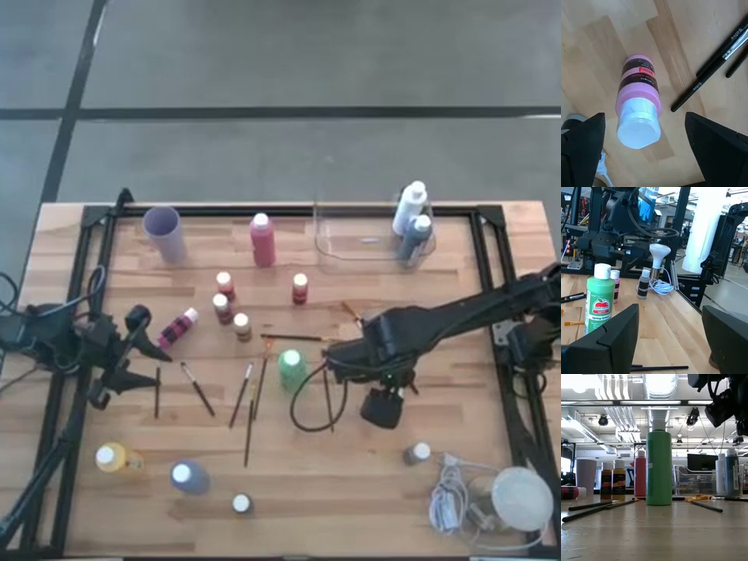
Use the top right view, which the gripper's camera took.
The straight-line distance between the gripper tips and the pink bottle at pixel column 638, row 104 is 0.013 meters.
